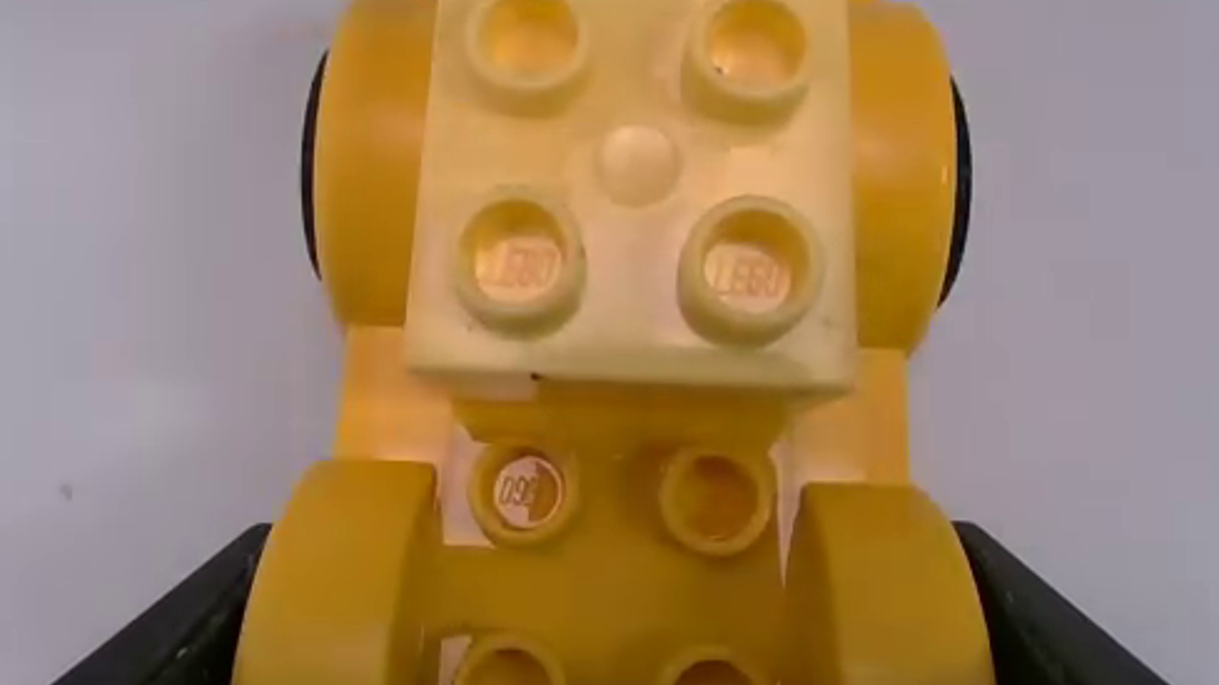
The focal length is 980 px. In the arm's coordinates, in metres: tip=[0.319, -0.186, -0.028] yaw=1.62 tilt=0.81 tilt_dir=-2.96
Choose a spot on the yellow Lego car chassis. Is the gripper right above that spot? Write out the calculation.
Yellow Lego car chassis: at (614, 618)
Spot straight below the gripper: (609, 583)
Offset right in the image ≈ 0.003 m
Offset up in the image ≈ -0.003 m
Image right, in the arm's axes = (cos(yaw), sin(yaw)) = (cos(1.62), sin(1.62)) = (-0.049, 0.999)
Image up, in the arm's axes = (-sin(yaw), cos(yaw)) = (-0.999, -0.049)
Move = offset right × image right + offset up × image up = 0.003 × (-0.049, 0.999) + (-0.003) × (-0.999, -0.049) = (0.003, 0.003) m
Goal = tip + move = (0.319, -0.186) + (0.003, 0.003) = (0.322, -0.183) m
Length of the move = √(0.003² + 0.003²) = 0.004 m
Lined up (within 0.02 m)? 0.004 < 0.02, so yes
